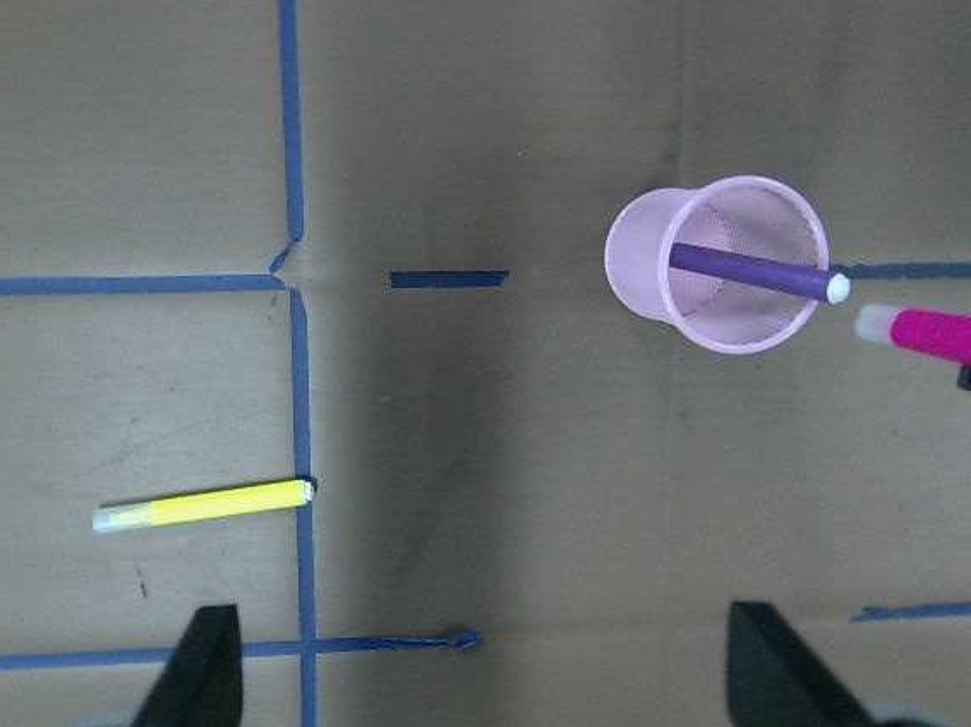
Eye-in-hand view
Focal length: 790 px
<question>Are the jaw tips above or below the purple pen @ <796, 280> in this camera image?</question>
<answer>below</answer>
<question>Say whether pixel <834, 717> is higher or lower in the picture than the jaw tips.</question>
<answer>lower</answer>
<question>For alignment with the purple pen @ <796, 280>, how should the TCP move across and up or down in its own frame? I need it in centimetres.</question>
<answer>15.9 centimetres to the right / 5.6 centimetres up</answer>
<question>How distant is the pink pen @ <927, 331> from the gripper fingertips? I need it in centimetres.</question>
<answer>23.3 centimetres</answer>
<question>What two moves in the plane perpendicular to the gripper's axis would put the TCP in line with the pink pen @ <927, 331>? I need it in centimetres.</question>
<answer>17.8 centimetres to the right / 4.0 centimetres up</answer>
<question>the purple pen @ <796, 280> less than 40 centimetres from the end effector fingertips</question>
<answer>yes</answer>
